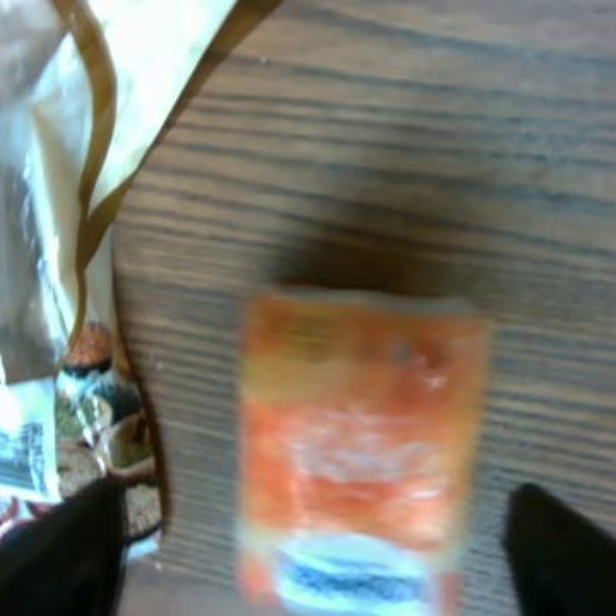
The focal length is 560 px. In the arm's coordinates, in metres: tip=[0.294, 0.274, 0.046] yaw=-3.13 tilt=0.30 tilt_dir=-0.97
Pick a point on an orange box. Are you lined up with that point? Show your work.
Orange box: at (363, 387)
Where the gripper would land: (345, 437)
Error right in the picture ≈ 0.004 m
Error up in the picture ≈ 0.012 m
Picture right, in the arm's axes = (cos(yaw), sin(yaw)) = (cos(-3.13), sin(-3.13)) = (-1.000, -0.012)
Picture up, in the arm's axes = (-sin(yaw), cos(yaw)) = (0.012, -1.000)
Move = error right × picture right + error up × picture up = 0.004 × (-1.000, -0.012) + 0.012 × (0.012, -1.000) = (-0.004, -0.012) m
Goal = tip + move = (0.294, 0.274) + (-0.004, -0.012) = (0.290, 0.262) m
Length of the move = √((-0.004)² + (-0.012)²) = 0.013 m
Lined up (within 0.02 m)? 0.013 < 0.02, so yes
